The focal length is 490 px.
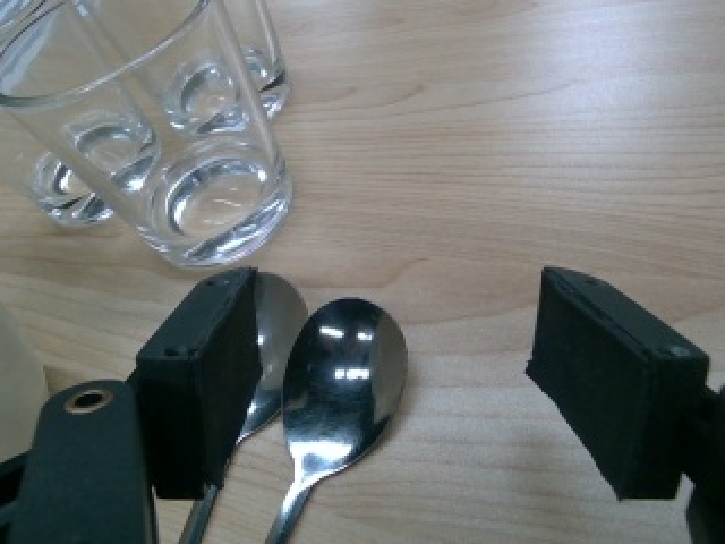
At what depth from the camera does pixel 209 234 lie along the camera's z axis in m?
0.187

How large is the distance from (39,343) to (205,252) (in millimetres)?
76

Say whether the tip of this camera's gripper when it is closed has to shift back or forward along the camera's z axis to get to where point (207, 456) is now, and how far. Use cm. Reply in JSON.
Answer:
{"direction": "back", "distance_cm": 4.0}

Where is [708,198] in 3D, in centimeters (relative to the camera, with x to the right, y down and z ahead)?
(11.3, -2.4, 16.1)

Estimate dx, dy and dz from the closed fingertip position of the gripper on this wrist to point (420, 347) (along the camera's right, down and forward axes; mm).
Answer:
(11, 15, 42)

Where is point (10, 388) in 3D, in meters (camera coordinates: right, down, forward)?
(-0.096, 0.032, 0.131)

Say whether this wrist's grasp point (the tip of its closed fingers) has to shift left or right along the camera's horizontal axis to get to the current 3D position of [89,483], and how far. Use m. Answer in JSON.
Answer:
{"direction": "left", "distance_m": 0.037}

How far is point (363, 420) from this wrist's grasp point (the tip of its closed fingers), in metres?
0.039

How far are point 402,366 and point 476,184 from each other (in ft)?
0.274

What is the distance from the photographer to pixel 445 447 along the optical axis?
5.35 inches

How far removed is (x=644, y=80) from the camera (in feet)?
0.649

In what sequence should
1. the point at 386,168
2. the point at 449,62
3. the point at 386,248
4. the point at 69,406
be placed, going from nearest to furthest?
the point at 69,406
the point at 386,248
the point at 386,168
the point at 449,62

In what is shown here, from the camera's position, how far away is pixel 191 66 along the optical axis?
13.4 centimetres

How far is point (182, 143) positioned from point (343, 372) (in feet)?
0.271

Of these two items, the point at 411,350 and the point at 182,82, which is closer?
the point at 182,82

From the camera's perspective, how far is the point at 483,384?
14.3cm

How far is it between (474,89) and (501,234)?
0.082 m

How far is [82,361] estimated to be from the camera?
0.594 ft

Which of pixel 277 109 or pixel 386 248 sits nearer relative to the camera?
pixel 386 248

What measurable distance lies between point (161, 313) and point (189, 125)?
7.6 cm

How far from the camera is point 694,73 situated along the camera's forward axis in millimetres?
194

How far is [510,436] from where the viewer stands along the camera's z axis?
13.4cm

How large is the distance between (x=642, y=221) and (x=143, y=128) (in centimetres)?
15.7

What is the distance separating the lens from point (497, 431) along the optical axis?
0.135 m

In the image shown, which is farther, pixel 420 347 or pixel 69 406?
pixel 420 347

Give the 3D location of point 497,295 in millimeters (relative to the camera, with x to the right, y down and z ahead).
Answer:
(43, 8, 159)

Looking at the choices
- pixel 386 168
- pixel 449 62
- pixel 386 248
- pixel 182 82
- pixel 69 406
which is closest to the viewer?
pixel 69 406
